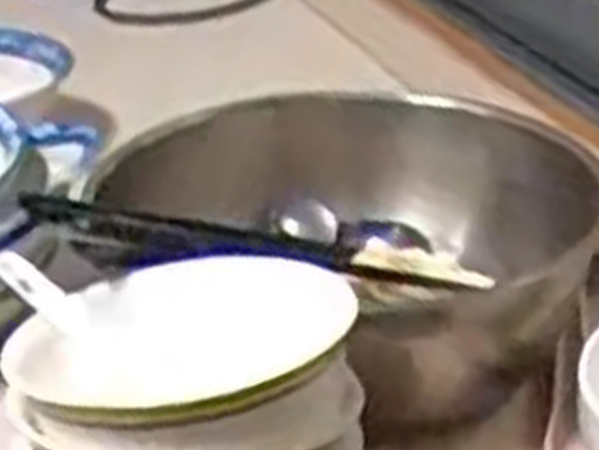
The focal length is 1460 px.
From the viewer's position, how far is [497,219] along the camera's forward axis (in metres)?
0.710

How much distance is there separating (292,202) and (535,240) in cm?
12.5

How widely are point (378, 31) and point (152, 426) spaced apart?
0.653 m

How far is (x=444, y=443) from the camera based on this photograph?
23.70 inches

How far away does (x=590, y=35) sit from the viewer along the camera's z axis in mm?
835

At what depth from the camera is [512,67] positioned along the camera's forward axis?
2.979ft

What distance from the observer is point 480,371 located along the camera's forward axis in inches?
24.18

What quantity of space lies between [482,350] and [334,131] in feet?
0.555

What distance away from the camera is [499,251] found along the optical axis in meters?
0.705

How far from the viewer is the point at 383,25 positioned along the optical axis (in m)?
1.058

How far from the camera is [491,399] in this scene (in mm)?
614

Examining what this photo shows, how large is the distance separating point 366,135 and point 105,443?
311 millimetres

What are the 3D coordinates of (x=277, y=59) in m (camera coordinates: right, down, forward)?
(-0.017, -0.129, 1.155)

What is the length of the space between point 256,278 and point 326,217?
21.9 centimetres

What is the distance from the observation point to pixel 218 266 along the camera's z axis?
53.3 cm

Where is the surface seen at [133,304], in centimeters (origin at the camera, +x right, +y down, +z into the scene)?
(-5.9, 2.9, 52.9)

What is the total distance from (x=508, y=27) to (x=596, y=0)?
94 mm

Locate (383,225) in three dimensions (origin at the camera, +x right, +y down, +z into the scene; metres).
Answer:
(0.042, 0.000, 0.732)
